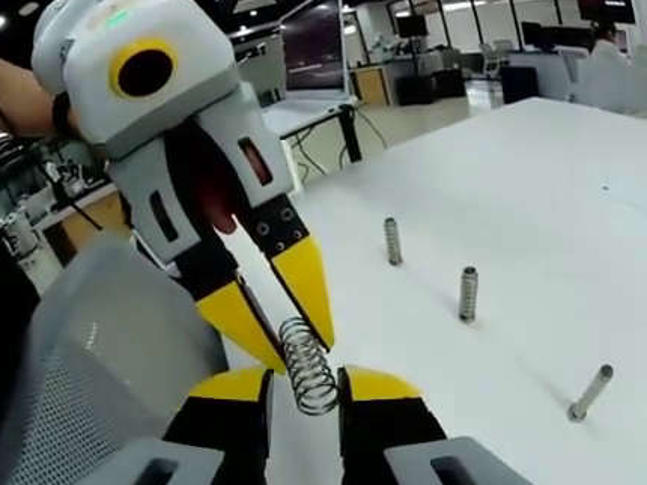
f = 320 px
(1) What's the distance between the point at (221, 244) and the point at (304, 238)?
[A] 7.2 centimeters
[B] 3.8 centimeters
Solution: [B]
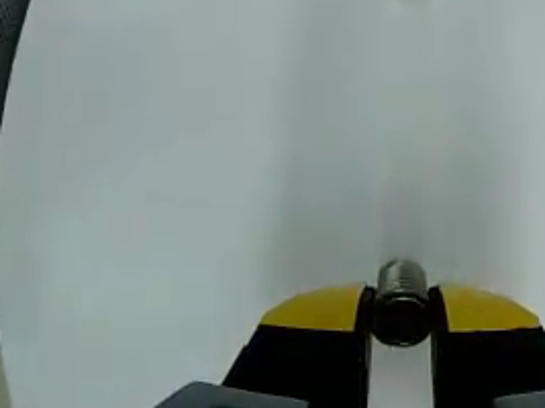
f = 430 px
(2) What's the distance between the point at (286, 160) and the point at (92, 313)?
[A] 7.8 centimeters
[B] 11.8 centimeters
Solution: [B]
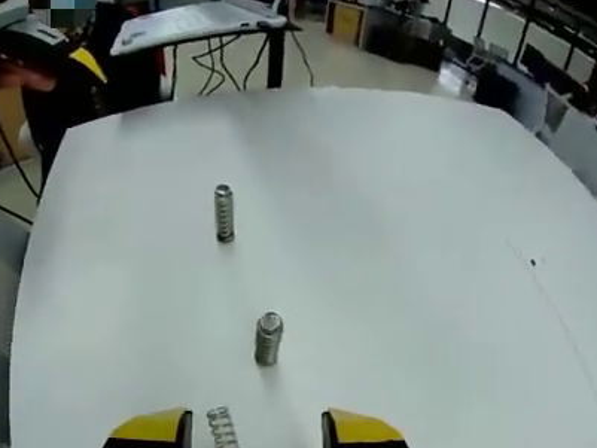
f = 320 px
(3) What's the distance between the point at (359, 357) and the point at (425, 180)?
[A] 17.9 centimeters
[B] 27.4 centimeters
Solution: [B]
